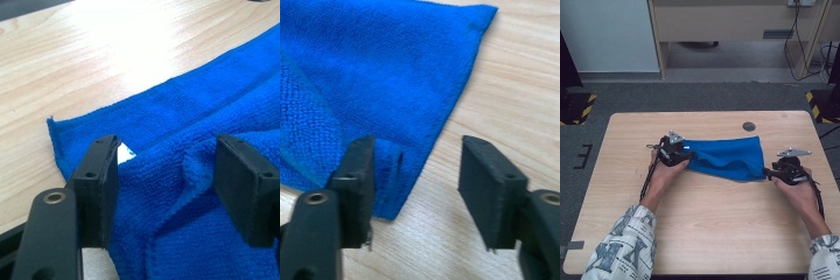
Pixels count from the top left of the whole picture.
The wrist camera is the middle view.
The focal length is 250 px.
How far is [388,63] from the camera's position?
6.80 inches

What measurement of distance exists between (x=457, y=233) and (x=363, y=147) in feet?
0.214

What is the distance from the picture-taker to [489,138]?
148 mm

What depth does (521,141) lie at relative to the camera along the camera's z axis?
0.484 feet

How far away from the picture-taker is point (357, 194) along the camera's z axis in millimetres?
69

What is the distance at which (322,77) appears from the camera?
16.9 centimetres

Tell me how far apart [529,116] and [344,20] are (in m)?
0.137

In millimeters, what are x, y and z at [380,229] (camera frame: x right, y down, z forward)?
(-19, 43, 122)

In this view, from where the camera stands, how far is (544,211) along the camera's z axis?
6.5 centimetres

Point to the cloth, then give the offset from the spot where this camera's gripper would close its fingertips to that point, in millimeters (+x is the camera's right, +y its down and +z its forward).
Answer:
(342, 75), offset (-51, -51, 57)

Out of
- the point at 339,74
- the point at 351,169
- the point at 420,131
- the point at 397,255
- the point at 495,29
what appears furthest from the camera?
the point at 495,29

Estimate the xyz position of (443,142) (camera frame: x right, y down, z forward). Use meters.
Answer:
(0.013, 0.002, 0.147)

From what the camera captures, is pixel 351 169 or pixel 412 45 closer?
pixel 351 169

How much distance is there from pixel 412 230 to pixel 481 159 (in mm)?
58

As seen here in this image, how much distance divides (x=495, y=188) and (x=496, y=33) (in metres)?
0.157

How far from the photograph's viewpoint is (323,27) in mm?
177

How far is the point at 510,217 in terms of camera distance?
7.5 cm

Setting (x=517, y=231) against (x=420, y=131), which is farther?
(x=420, y=131)
